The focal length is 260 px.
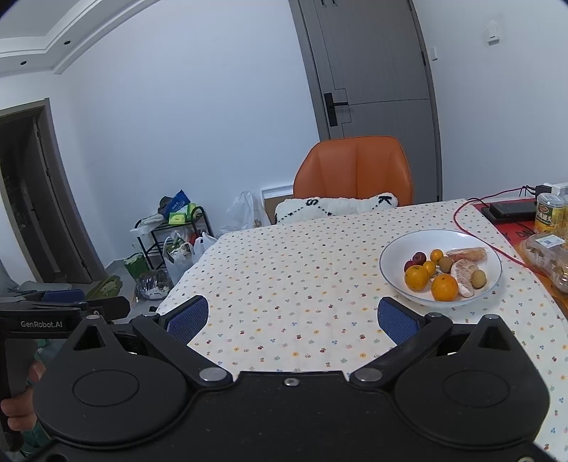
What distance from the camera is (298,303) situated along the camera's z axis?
1.376 feet

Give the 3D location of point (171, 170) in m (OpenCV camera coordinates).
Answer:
(-0.962, -0.522, 1.939)

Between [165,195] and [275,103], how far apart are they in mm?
1175

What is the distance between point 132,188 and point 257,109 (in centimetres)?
131.6

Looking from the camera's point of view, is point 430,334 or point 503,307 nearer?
point 430,334

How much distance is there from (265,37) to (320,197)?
131.5cm

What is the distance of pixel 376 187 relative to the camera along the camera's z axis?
3.046ft

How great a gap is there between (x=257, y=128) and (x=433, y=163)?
51.81 inches

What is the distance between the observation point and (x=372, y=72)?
1.491 m

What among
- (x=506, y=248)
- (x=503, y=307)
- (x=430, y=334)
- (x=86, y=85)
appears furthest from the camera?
(x=86, y=85)

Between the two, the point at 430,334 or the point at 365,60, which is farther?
the point at 365,60

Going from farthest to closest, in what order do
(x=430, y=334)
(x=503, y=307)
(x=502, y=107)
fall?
(x=502, y=107) > (x=503, y=307) > (x=430, y=334)

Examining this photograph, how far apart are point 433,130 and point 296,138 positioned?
1.001 metres

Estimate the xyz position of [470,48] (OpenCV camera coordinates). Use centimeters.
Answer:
(90.6, -94.2, 84.6)

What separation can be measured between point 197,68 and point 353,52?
43.73 inches

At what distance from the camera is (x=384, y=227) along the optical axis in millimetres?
585

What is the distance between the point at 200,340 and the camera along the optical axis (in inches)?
14.75

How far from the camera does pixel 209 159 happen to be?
1880 mm

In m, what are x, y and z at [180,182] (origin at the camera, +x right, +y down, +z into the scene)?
(-0.890, -0.420, 1.983)

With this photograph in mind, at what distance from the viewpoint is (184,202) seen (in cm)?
199.8

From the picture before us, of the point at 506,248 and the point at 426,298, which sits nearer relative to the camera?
the point at 426,298

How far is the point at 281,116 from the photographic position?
1706mm

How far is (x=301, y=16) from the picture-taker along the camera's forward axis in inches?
53.25
